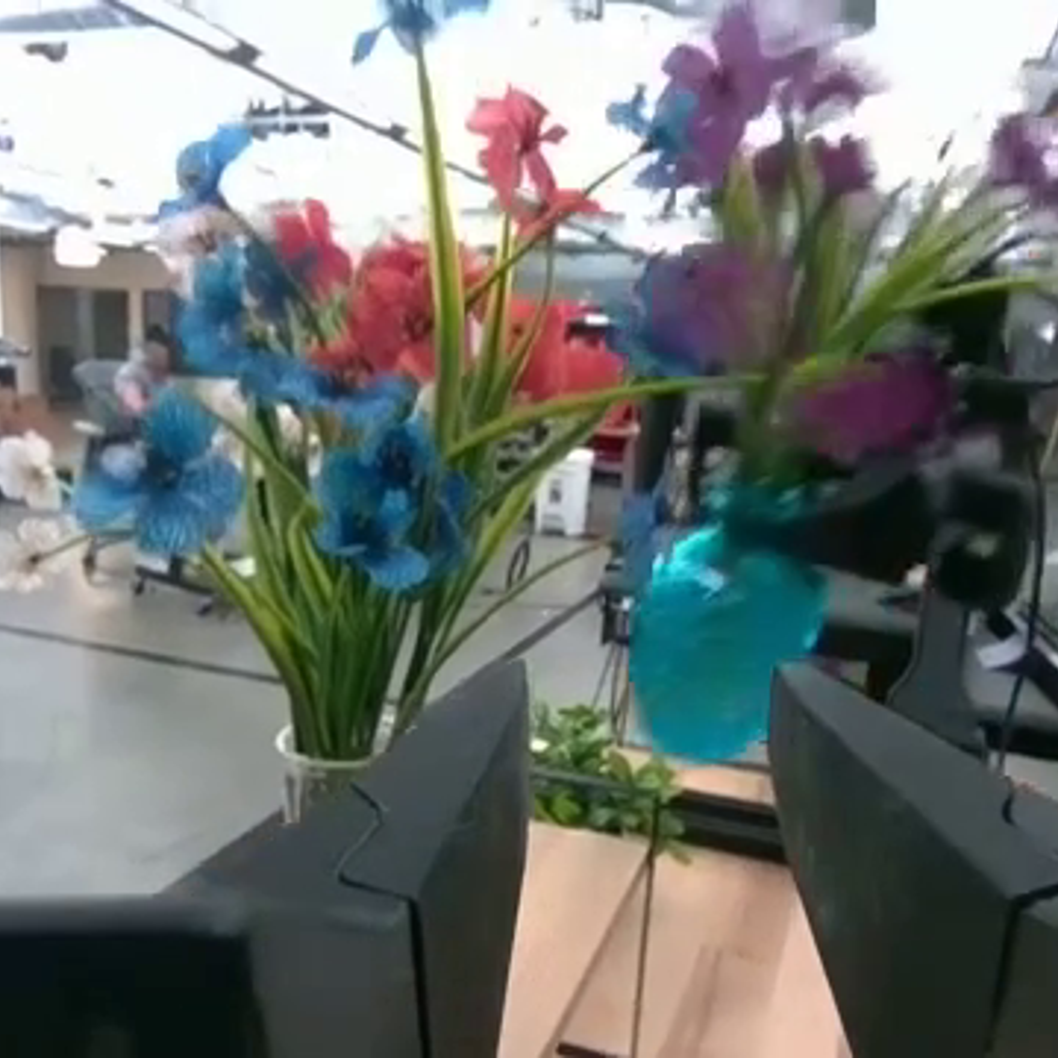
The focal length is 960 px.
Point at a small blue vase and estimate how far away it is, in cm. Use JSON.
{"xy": [730, 612], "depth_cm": 42.0}
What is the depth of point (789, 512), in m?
0.413
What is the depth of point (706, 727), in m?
0.431
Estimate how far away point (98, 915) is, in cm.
3.5
